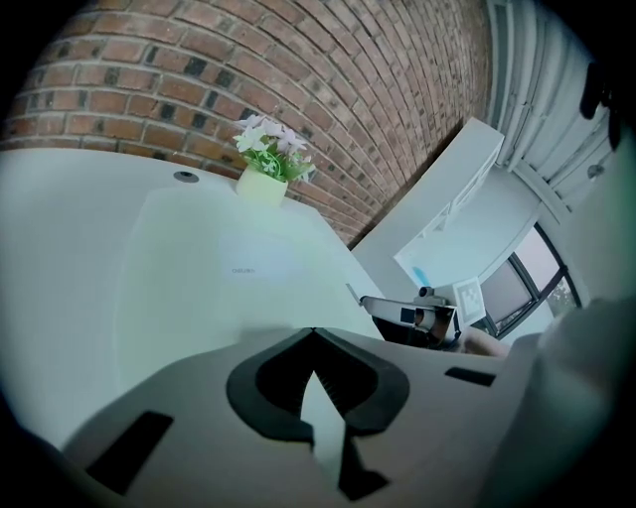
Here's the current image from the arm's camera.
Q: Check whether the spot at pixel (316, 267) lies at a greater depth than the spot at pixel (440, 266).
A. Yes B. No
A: B
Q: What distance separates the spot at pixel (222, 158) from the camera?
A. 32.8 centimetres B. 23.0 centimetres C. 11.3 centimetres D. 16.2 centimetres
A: A
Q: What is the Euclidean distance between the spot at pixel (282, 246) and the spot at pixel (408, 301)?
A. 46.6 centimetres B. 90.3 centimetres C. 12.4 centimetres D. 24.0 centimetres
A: B
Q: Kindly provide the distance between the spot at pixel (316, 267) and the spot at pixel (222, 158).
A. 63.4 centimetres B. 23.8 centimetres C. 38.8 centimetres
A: C
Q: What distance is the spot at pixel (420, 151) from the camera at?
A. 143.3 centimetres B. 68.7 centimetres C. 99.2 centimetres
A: B
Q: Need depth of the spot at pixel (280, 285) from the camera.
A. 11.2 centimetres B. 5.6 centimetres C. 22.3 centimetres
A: C
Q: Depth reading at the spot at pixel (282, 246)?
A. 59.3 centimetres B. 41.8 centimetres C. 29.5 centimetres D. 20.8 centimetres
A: C
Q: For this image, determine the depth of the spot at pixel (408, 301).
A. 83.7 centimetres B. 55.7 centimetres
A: A
